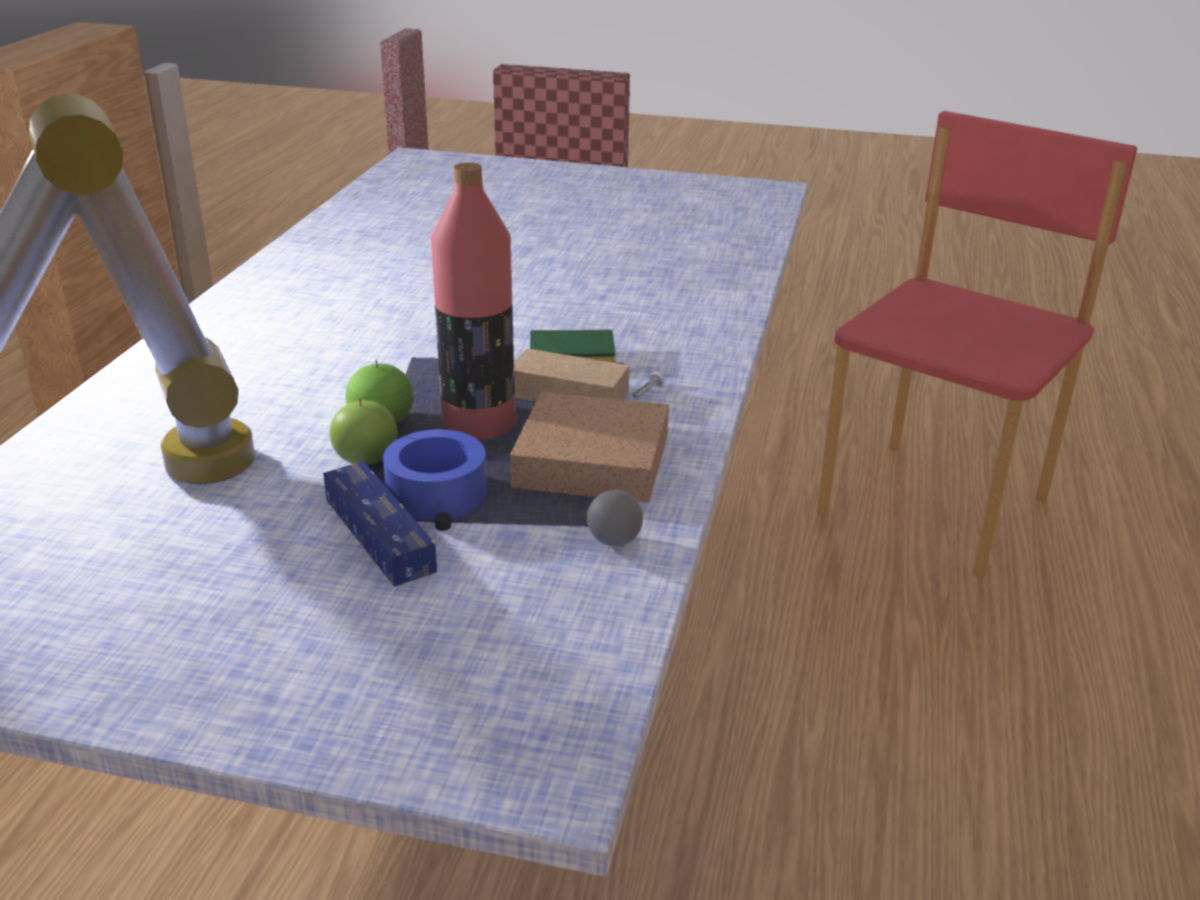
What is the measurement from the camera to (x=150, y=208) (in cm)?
293.5

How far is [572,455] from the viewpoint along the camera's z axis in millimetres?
1299

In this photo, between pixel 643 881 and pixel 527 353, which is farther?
pixel 643 881

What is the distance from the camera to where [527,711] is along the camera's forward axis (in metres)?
1.020

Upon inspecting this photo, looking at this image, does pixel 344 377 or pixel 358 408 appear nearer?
pixel 358 408

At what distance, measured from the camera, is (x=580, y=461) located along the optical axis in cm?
128.8

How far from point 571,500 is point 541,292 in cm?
56.5

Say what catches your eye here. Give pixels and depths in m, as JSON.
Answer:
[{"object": "ball", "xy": [615, 518], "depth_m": 1.193}]

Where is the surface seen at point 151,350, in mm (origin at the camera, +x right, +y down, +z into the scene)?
(-467, -104, 1257)

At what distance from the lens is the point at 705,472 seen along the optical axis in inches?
53.32

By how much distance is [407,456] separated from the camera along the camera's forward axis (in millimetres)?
1310

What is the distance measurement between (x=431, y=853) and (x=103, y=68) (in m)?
1.872

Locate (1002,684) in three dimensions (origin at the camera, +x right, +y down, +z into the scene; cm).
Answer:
(76.9, 44.8, 230.8)

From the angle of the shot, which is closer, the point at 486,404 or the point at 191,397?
the point at 191,397

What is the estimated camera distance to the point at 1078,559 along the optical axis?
2664 mm

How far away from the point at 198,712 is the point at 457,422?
49.6 centimetres

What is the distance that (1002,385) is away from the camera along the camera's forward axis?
93.79 inches

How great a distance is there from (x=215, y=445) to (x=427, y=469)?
0.231m
